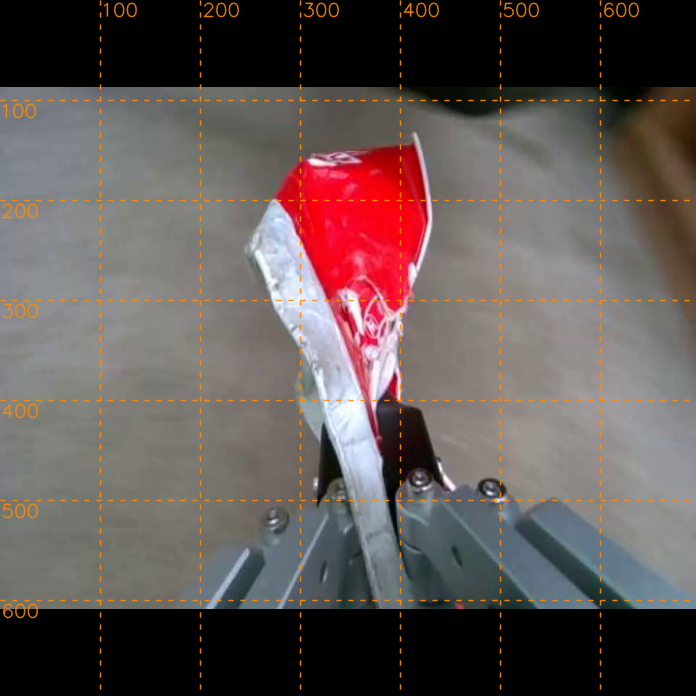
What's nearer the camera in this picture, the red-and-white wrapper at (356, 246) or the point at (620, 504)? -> the red-and-white wrapper at (356, 246)
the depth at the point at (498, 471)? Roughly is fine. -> 0.29 m
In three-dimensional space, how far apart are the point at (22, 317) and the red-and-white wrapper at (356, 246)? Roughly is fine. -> 0.19 m
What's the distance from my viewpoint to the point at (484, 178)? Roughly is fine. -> 0.47 m
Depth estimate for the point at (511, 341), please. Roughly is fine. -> 0.37 m
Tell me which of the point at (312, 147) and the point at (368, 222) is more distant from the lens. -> the point at (312, 147)
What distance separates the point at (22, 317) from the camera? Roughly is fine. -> 0.19 m
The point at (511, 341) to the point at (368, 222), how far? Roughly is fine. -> 0.29 m
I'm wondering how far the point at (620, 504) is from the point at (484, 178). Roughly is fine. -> 0.32 m
